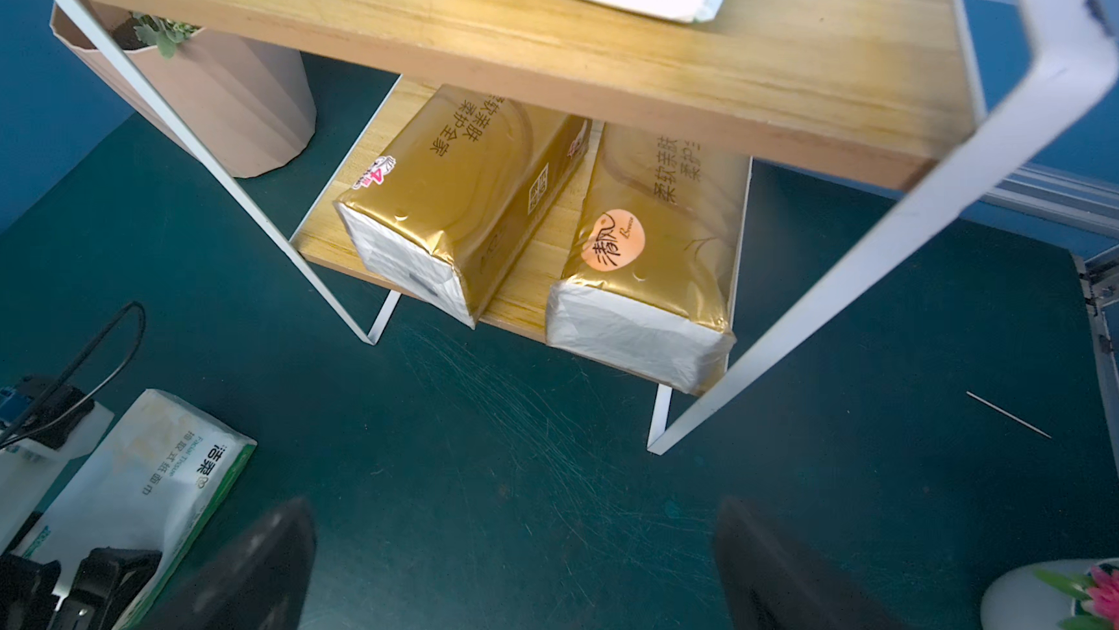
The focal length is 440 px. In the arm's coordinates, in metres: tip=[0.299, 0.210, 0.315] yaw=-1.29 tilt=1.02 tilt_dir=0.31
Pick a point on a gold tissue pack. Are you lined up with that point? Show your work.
Gold tissue pack: at (639, 312)
Where the gripper would land if lowered straight down: (521, 568)
Error right in the picture ≈ 0.056 m
Error up in the picture ≈ 0.088 m
Picture right, in the arm's axes = (cos(yaw), sin(yaw)) = (cos(-1.29), sin(-1.29)) = (0.277, -0.961)
Picture up, in the arm's axes = (-sin(yaw), cos(yaw)) = (0.961, 0.277)
Move = error right × picture right + error up × picture up = 0.056 × (0.277, -0.961) + 0.088 × (0.961, 0.277) = (0.100, -0.029) m
New position = tip + move = (0.299, 0.210) + (0.100, -0.029) = (0.399, 0.181) m
Length of the move = √(0.100² + (-0.029)²) = 0.104 m
Lined up (within 0.02 m)? 0.104 ≥ 0.02, so no
